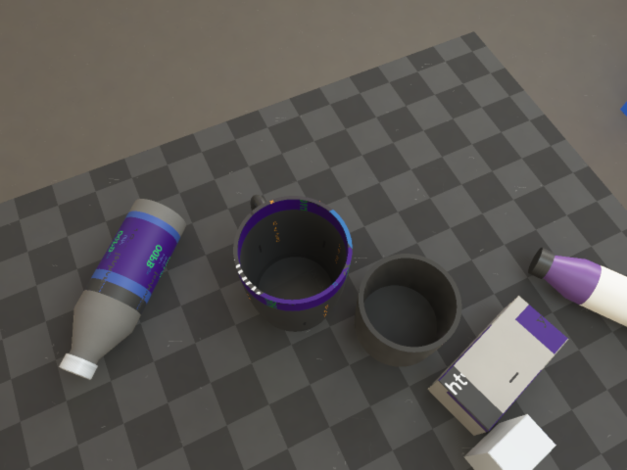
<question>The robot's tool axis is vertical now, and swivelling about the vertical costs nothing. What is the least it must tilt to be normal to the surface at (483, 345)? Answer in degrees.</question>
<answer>0</answer>
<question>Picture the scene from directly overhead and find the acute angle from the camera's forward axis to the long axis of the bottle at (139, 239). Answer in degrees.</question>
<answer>17</answer>
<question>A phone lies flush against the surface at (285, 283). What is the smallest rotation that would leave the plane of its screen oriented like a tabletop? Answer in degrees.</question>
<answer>0</answer>
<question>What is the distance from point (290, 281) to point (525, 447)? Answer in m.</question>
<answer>0.259</answer>
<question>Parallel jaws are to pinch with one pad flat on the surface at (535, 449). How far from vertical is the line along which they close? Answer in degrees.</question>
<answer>0</answer>
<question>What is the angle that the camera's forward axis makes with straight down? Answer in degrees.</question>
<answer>26</answer>
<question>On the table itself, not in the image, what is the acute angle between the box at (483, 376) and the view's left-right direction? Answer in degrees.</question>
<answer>43</answer>
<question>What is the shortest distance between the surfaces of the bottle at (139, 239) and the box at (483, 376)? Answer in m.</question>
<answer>0.283</answer>
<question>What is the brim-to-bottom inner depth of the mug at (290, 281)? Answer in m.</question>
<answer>0.109</answer>
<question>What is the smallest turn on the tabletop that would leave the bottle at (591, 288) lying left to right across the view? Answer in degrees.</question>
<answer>28</answer>
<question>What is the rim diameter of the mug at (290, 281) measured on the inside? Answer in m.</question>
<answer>0.093</answer>
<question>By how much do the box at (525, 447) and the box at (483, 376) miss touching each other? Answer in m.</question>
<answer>0.007</answer>
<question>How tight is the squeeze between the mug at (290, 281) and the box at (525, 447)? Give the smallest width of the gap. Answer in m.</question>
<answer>0.171</answer>
